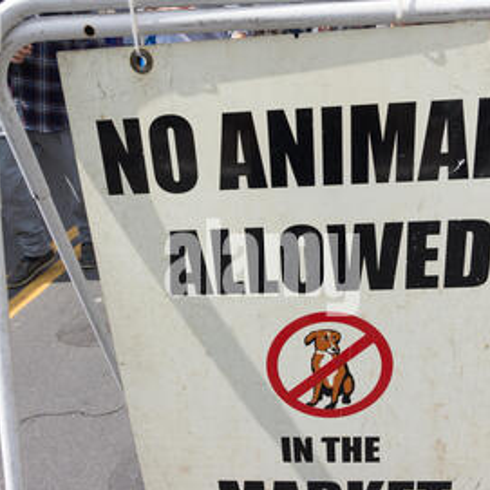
**Question:** dist the metal pipe leg at x=55, y=221 to the blue jeans at x=22, y=199?
**Answer:** 2.36 metres.

**Question:** depth of the metal pipe leg at x=55, y=221
**Answer:** 1.66 metres.

**Question:** Range to the blue jeans?
**Answer:** 3.87 metres.

**Question:** Any idea how far point x=472, y=438 is from point x=105, y=169?
**Answer:** 0.94 metres.

**Question:** Determine whether point x=105, y=169 is positioned farther from the camera than point x=118, y=443. Return a boolean.
**Answer:** False

